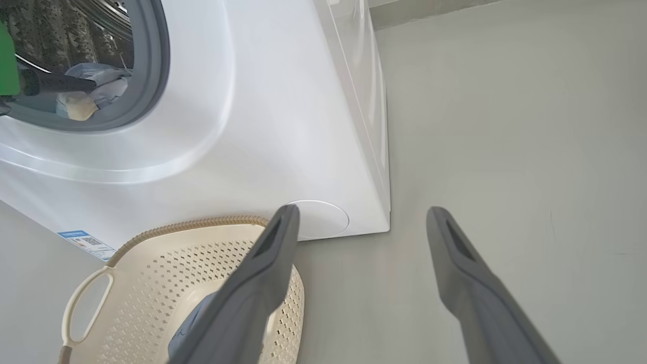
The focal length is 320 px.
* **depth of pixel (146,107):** 35.9 centimeters
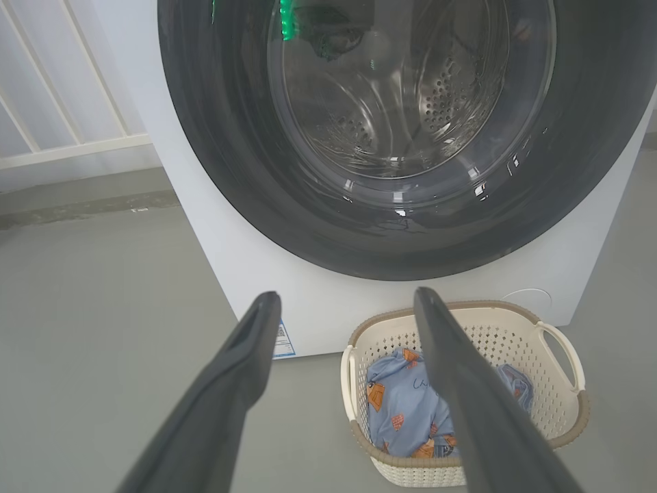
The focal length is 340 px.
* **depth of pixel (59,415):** 62.0 centimeters
